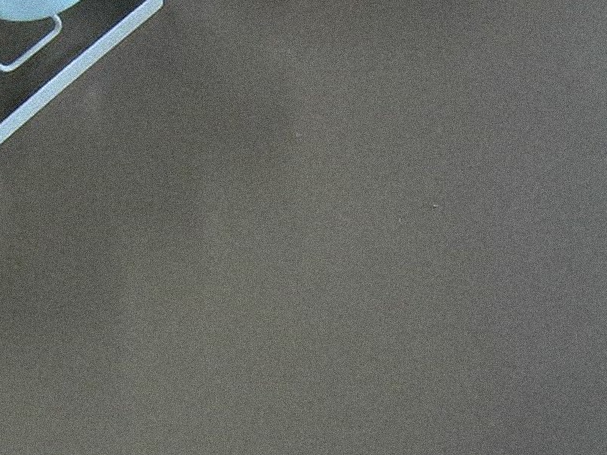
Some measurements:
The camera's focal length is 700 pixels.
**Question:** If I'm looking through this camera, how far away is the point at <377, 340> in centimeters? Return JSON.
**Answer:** {"result_cm": 39}

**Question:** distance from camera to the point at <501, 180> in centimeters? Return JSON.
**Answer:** {"result_cm": 41}

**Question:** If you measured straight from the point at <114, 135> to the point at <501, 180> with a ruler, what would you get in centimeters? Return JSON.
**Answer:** {"result_cm": 23}

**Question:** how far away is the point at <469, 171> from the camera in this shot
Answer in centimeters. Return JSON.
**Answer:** {"result_cm": 41}

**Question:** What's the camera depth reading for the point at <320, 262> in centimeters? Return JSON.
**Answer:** {"result_cm": 40}

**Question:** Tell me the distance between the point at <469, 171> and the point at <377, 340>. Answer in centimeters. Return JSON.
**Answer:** {"result_cm": 11}

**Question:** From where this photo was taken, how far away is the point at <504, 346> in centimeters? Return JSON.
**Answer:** {"result_cm": 38}

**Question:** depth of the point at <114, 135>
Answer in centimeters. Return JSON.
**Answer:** {"result_cm": 42}

